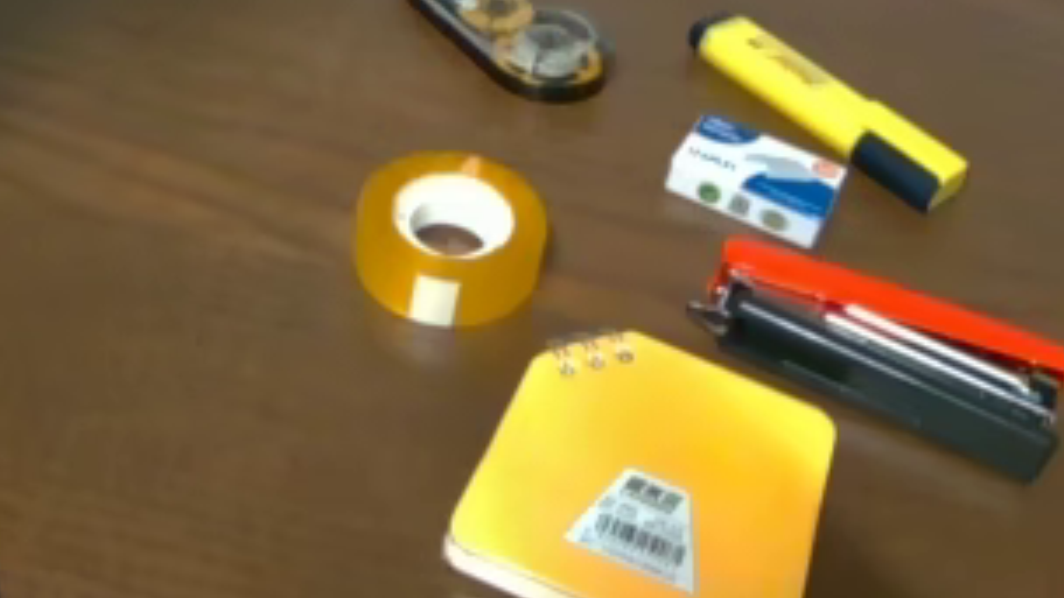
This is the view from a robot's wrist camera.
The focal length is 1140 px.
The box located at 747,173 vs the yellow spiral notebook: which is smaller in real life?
box
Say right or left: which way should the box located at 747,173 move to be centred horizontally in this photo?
left
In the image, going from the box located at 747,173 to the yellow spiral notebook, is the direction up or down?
down
